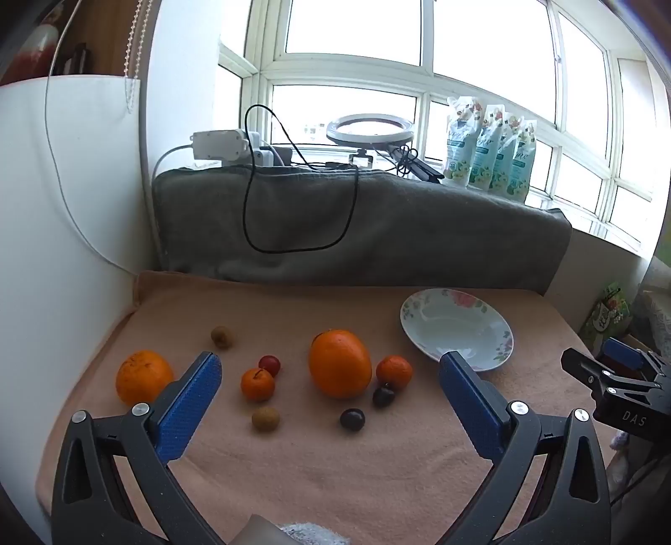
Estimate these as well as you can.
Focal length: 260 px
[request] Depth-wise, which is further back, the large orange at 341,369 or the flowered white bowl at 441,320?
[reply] the flowered white bowl
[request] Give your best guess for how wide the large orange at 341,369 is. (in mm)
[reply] about 63 mm
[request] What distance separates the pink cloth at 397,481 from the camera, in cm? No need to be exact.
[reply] about 18 cm
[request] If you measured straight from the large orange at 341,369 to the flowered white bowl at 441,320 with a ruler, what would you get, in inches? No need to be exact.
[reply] about 8 in
